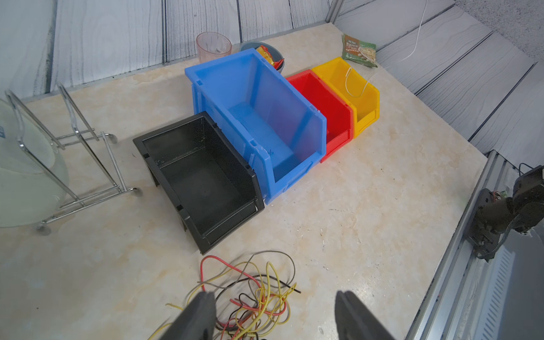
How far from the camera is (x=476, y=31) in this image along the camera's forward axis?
2.026 ft

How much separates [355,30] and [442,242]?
729 mm

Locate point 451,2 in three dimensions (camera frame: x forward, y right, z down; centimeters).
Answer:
(62.7, 51.2, -45.2)

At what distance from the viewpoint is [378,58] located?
793mm

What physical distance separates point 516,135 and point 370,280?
0.688 meters

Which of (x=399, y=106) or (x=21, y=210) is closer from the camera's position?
(x=21, y=210)

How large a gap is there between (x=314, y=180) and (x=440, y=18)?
0.648 m

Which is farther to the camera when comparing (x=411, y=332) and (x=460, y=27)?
(x=460, y=27)

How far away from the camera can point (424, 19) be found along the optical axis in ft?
2.218

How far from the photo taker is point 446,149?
61.2 cm

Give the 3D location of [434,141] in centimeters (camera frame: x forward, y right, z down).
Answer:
(61.8, 46.9, -7.8)

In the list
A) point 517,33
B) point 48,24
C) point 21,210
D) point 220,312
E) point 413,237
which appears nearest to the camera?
point 21,210

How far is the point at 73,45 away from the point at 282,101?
36.7cm

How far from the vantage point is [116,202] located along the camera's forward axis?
322mm

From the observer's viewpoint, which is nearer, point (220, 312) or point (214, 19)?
point (220, 312)

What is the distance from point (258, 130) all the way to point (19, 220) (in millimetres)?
358

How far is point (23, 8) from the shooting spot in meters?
0.297

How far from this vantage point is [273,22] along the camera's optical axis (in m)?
0.671

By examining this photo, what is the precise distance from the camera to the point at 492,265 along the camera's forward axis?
45.3cm

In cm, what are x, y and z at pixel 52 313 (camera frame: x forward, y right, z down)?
(24.5, -26.5, 16.2)

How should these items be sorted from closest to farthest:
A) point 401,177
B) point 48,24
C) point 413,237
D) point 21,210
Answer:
point 21,210
point 48,24
point 413,237
point 401,177

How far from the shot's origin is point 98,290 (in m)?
0.267

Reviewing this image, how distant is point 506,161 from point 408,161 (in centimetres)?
39.8
